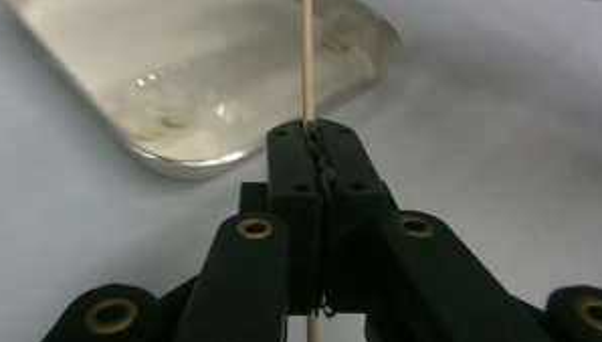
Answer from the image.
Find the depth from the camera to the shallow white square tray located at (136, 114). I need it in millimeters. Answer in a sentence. The shallow white square tray located at (136, 114) is at a depth of 171 mm.
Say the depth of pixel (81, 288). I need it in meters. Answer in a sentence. Looking through the camera, pixel (81, 288) is about 0.129 m away.
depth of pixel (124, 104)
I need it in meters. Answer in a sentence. The distance from the camera to pixel (124, 104) is 0.173 m.
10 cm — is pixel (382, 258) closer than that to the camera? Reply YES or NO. YES
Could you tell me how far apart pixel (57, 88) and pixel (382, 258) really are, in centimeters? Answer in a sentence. Between pixel (57, 88) and pixel (382, 258), the distance is 15.8 cm.
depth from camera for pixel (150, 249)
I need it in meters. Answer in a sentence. From the viewpoint of this photo, pixel (150, 249) is 0.142 m away.
